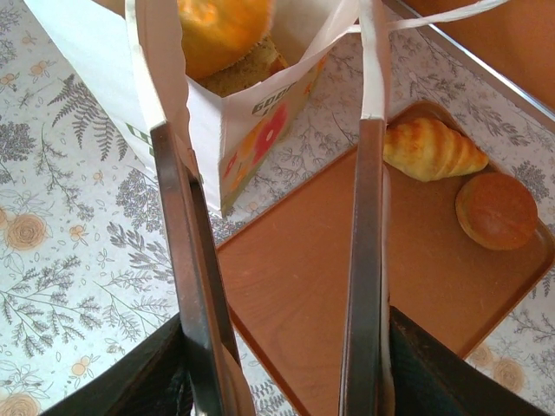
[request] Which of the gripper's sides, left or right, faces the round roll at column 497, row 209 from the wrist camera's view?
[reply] right
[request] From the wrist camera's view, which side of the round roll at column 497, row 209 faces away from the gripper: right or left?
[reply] right
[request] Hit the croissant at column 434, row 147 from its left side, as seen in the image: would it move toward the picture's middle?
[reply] no
